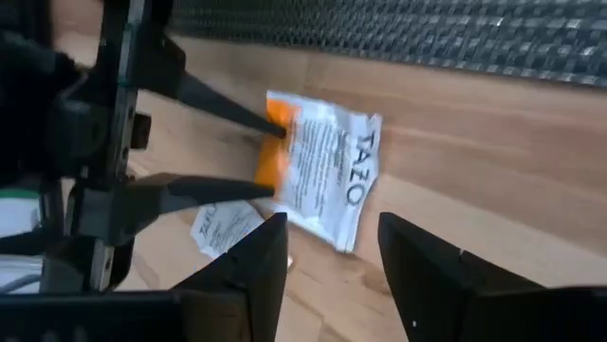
Prompt: Say whether point column 543, row 28 is located less than 0.13 m from the camera that shot this. Write 1 for yes and 0 for no.
Response: 1

Prompt: Is point column 508, row 90 further back in the scene than point column 212, row 180? Write 1 for yes and 0 for no.
Response: 0

Prompt: Checking: how far is point column 384, row 256 from my camera right now in m?
Response: 0.098 m

